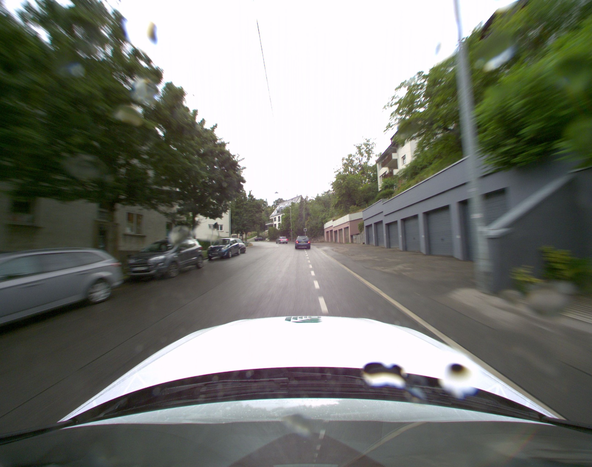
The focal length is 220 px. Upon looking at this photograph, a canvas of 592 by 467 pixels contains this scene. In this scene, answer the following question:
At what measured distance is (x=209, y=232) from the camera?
142 ft

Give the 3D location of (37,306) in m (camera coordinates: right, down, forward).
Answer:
(-5.26, 1.48, 4.43)

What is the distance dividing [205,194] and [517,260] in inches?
679

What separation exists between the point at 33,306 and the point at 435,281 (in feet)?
30.1

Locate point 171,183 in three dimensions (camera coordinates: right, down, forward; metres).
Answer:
(-7.81, -2.93, 13.48)

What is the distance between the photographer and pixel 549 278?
5112mm

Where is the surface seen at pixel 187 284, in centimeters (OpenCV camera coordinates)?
(-375, 170, 738)

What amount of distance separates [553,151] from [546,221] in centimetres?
246

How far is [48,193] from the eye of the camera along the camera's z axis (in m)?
7.76

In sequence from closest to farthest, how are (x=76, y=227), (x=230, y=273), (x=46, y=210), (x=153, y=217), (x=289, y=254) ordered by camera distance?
(x=230, y=273) → (x=46, y=210) → (x=76, y=227) → (x=289, y=254) → (x=153, y=217)

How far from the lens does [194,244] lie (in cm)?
1153

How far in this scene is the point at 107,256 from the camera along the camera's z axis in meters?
6.34

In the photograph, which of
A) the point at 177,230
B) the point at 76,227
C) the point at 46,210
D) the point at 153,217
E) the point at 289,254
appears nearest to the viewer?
the point at 46,210

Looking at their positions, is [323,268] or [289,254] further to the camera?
[289,254]

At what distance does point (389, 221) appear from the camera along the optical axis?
18274mm

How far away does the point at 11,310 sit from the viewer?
13.1 feet

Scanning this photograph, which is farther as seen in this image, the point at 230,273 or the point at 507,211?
the point at 230,273

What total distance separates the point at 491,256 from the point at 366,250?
12.2 metres

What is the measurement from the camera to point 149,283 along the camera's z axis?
26.9 ft

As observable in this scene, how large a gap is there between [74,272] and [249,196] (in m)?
43.5

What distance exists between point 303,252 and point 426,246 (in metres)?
8.86

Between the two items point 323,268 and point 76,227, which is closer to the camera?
point 323,268

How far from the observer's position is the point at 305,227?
166 ft
